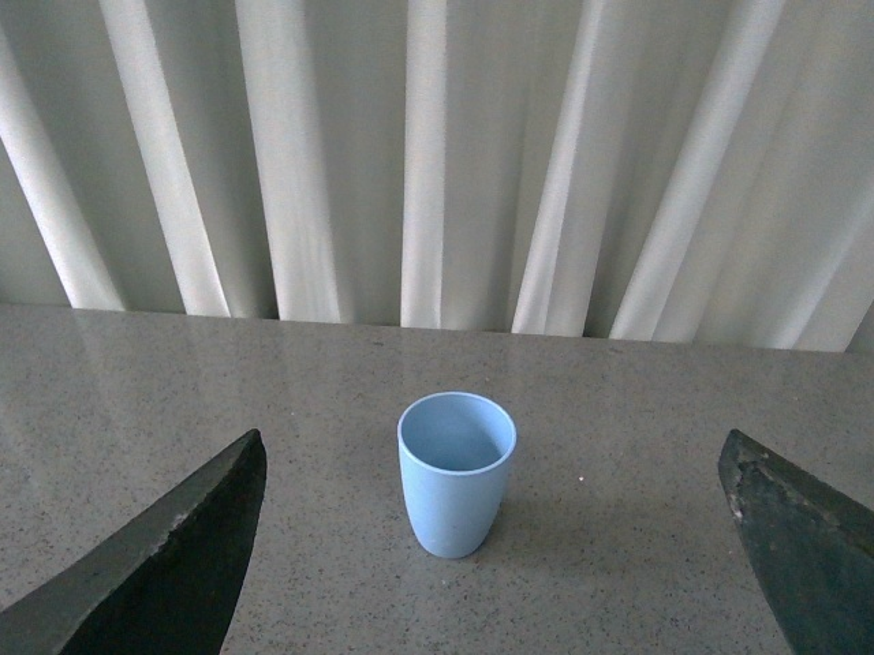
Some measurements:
> So how long's the blue cup near [456, 435]?
118 millimetres
> How far off is the blue cup near [456, 435] from whoever took this picture?
409 millimetres
> narrower than 50 millimetres, the blue cup near [456, 435]?
no
